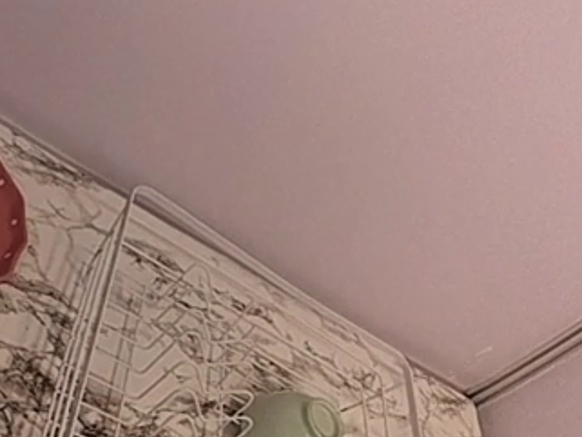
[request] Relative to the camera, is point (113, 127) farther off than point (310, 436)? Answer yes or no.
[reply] yes
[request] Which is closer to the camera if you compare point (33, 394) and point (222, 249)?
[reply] point (33, 394)
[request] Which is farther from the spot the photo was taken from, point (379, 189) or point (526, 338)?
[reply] point (526, 338)
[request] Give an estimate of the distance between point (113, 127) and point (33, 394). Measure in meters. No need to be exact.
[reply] about 0.33 meters
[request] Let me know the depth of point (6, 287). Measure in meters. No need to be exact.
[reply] about 0.51 meters
